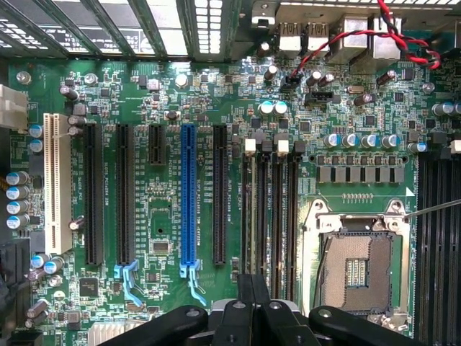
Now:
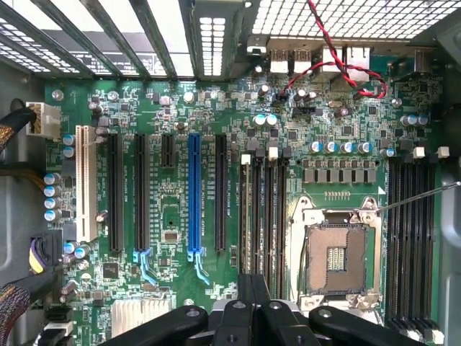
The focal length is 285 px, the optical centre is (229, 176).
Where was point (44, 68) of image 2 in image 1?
[5, 44]
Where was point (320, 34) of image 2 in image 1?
[343, 0]
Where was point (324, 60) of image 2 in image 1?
[347, 31]
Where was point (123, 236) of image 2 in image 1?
[103, 247]
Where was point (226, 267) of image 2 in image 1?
[226, 282]
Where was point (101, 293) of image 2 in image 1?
[77, 314]
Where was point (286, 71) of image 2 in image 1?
[298, 48]
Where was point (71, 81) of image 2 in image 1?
[40, 60]
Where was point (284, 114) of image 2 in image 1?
[295, 102]
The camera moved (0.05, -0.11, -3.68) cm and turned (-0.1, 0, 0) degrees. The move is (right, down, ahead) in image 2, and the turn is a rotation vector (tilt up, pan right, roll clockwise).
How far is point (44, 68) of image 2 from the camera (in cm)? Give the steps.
In image 1: (5, 44)
Lens distortion: small
Corrected for the turn = (5, 44) rotated by (0.1, 0, 0) degrees = (5, 43)
Shift in x = 5 - 44 = -39 px
Pixels from centre = 5 - 229 = -224 px
Depth = (focal length * move right - pixels from centre * move ahead) / shift = (285 * 0.05 - (-224) * (-3.68)) / (-39) = (14.25 - 824.32) / (-39) = -810.07 / (-39) = 20.8 cm
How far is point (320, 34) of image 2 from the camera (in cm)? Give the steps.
In image 1: (343, 0)
Lens distortion: small
Corrected for the turn = (343, 0) rotated by (0.1, 0, 0) degrees = (343, -1)
Shift in y = -1 - 34 = -35 px
Pixels from centre = -1 - 176 = -177 px
Depth = (focal length * move down - pixels from centre * move ahead) / shift = (285 * (-0.11) - (-177) * (-3.68)) / (-35) = (-31.35 - 651.36) / (-35) = -682.71 / (-35) = 19.5 cm
